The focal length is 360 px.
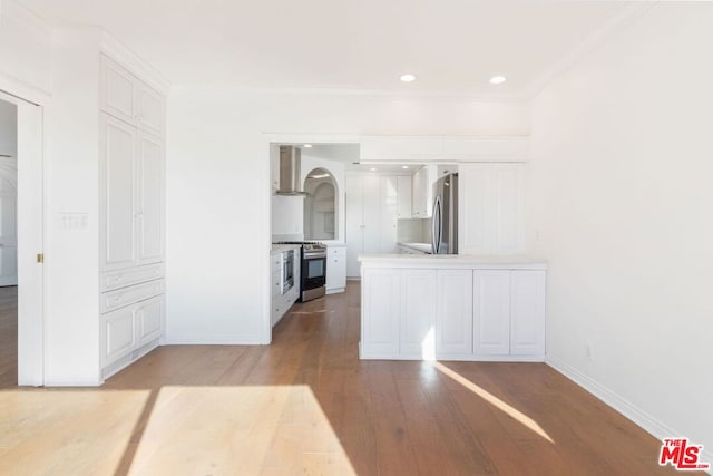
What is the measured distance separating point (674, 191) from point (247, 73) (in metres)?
3.34

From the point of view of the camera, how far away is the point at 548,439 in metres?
2.05

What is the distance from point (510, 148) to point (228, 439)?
11.7 ft

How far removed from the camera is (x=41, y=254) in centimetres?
269

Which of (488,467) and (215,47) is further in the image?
(215,47)

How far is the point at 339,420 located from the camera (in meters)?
2.23

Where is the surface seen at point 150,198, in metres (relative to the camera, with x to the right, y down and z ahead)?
(-1.96, -0.37, 3.41)

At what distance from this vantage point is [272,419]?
2238 mm

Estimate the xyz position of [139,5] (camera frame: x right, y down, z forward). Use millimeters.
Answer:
(-1420, -1526, 2344)

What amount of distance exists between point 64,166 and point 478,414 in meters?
3.49

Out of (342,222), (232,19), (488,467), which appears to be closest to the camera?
(488,467)

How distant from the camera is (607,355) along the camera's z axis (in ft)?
8.33

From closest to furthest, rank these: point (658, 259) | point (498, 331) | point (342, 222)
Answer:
point (658, 259), point (498, 331), point (342, 222)

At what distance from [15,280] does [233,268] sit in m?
6.31

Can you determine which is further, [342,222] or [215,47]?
[342,222]

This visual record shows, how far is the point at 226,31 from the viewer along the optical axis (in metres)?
2.65

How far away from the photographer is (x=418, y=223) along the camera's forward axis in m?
6.53

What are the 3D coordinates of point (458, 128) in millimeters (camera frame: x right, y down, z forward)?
(1077, -1154, 3779)

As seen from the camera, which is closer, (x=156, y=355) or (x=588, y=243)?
(x=588, y=243)

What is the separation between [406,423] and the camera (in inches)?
87.6

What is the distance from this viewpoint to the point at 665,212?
2064 millimetres

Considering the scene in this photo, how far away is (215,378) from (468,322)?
7.43 ft

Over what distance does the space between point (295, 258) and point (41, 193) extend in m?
3.33
